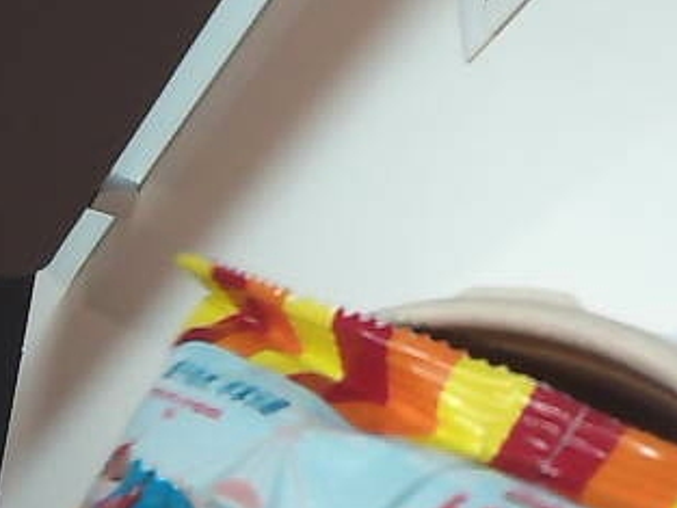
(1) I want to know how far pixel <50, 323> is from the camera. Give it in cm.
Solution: 68.2 centimeters.
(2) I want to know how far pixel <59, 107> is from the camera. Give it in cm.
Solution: 51.2 centimeters.
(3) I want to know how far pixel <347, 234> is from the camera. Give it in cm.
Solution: 32.5 centimeters.
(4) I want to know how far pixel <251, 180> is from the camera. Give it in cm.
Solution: 42.3 centimeters.
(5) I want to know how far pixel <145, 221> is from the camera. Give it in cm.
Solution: 55.0 centimeters.
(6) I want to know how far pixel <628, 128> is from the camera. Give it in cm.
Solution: 21.4 centimeters.
